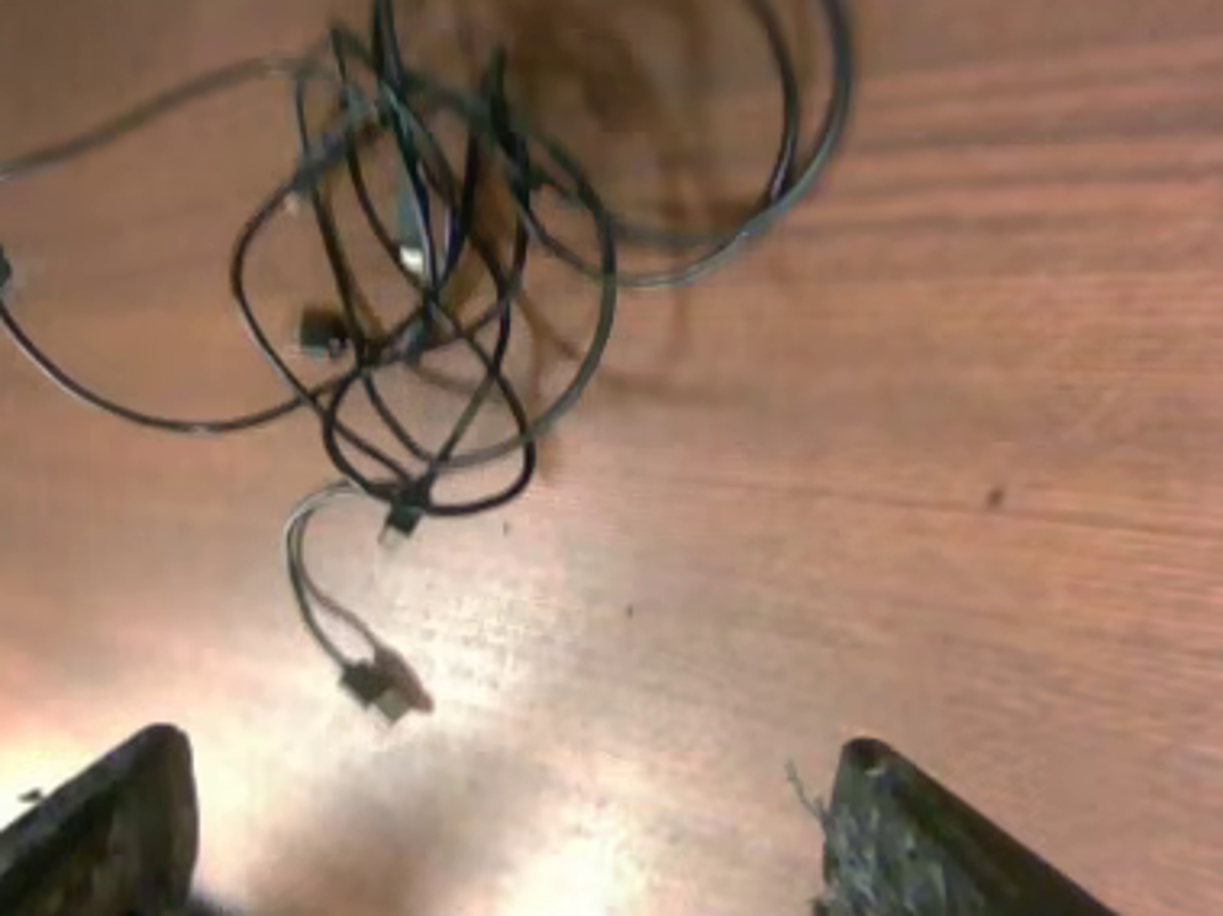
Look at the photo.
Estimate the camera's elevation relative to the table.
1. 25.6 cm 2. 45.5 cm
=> 1
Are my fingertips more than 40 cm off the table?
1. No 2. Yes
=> 1
